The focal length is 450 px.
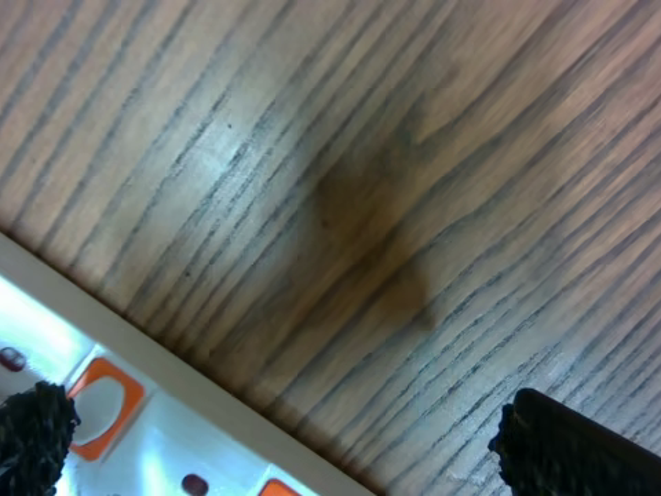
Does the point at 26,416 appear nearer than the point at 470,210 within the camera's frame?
Yes

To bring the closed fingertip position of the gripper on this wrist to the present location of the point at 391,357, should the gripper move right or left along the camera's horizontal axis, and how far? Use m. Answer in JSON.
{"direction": "right", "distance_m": 0.025}

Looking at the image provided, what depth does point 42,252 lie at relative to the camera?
0.395 feet

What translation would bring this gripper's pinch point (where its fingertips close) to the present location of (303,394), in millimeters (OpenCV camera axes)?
(0, 8, 35)

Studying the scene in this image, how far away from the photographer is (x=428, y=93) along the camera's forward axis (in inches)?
4.56

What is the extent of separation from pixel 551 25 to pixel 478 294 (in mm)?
70

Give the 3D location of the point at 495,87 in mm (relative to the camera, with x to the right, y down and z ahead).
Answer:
(41, -41, 116)

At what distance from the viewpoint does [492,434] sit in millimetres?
133

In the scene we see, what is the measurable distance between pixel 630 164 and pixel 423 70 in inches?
2.30

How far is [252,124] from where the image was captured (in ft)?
0.381

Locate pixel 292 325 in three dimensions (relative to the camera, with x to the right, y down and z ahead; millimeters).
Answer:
(-11, 22, 126)

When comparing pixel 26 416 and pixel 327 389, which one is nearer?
pixel 26 416

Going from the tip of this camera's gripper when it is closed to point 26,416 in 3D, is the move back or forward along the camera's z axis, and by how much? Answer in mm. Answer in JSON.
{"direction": "back", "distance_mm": 20}

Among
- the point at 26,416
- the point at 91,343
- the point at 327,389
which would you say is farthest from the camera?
the point at 327,389

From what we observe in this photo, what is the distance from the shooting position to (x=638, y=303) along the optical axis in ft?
0.417

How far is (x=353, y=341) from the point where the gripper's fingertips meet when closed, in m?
0.036

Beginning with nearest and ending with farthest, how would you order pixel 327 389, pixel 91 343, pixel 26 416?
pixel 26 416, pixel 91 343, pixel 327 389

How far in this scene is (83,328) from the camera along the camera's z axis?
107mm

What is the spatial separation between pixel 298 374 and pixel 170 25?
0.329 feet

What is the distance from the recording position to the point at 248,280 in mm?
123

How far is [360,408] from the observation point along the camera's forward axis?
0.131 metres

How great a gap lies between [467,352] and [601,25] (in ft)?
0.293

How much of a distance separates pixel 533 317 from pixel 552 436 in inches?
1.91

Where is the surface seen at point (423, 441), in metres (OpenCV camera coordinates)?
(0.027, 0.057, 0.133)

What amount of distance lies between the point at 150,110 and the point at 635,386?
15.3cm

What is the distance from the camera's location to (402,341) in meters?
0.127

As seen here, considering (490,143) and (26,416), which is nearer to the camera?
(26,416)
